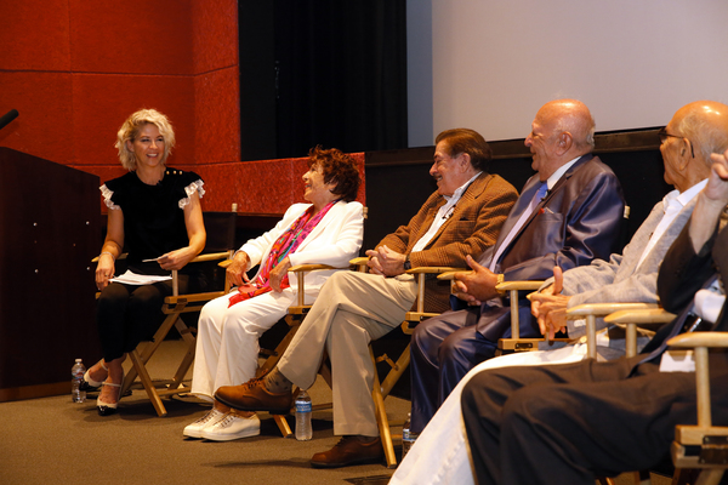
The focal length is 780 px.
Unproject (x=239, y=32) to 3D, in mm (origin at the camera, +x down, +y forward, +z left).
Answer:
(-1648, 6070, 973)

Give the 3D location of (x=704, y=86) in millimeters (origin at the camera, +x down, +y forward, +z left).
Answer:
(-823, 4094, -1796)

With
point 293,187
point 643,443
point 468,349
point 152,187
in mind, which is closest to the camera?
point 643,443

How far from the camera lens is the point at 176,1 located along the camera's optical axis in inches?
266

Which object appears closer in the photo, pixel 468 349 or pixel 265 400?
pixel 468 349

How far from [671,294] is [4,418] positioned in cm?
337

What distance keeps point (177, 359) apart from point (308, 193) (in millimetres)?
2125

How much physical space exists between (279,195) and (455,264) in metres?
2.54

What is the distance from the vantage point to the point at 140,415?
4.04 m

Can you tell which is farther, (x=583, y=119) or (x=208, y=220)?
(x=208, y=220)

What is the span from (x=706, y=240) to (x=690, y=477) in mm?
761

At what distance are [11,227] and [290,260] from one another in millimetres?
1733

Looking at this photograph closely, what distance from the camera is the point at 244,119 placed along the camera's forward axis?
611 cm

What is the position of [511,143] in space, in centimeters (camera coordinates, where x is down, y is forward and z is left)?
(-46, 359, -68)

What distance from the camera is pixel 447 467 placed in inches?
81.5

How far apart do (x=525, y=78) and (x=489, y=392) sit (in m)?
3.66

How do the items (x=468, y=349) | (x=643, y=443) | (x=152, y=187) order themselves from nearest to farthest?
(x=643, y=443)
(x=468, y=349)
(x=152, y=187)

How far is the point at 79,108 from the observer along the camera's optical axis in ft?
21.3

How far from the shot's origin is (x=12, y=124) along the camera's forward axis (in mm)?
6281

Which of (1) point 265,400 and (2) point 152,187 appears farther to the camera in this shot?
(2) point 152,187

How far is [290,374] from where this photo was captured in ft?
10.6

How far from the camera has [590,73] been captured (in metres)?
4.75

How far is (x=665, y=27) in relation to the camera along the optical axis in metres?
4.31
